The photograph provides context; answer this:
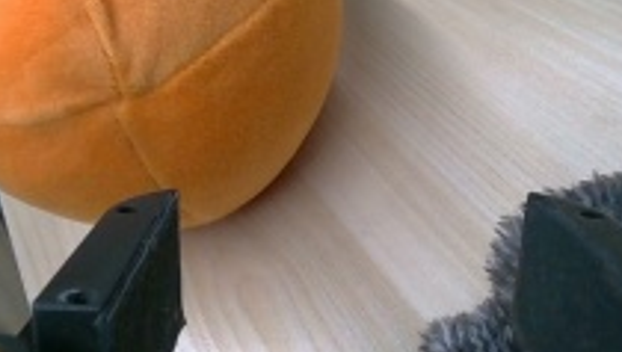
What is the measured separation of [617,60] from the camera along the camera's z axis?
19.3 cm

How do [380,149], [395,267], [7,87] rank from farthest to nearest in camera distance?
[380,149] → [395,267] → [7,87]

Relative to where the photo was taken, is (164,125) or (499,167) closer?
(164,125)

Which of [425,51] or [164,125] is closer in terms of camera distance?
[164,125]

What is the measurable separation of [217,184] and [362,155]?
0.052 m

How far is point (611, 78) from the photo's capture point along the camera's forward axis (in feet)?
0.625

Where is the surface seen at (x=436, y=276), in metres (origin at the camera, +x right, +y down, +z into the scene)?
(0.034, 0.027, 0.175)

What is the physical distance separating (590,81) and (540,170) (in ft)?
0.110

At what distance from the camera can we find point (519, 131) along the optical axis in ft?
0.628

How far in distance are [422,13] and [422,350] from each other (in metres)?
0.126

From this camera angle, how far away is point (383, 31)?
0.237 metres

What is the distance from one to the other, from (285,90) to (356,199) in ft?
0.140

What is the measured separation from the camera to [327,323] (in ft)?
0.585

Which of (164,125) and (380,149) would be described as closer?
(164,125)

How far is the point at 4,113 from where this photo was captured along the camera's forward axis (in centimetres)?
15.1

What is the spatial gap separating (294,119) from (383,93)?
1.82 inches

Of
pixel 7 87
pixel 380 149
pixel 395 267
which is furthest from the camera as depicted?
pixel 380 149

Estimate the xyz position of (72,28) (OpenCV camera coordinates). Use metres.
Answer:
(-0.056, -0.035, 0.150)

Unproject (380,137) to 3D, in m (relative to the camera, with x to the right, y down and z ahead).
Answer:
(0.022, -0.012, 0.209)

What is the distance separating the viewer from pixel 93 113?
15.3cm

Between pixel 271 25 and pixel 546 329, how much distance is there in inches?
4.23

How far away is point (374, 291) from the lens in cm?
17.9

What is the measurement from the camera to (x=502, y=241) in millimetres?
151
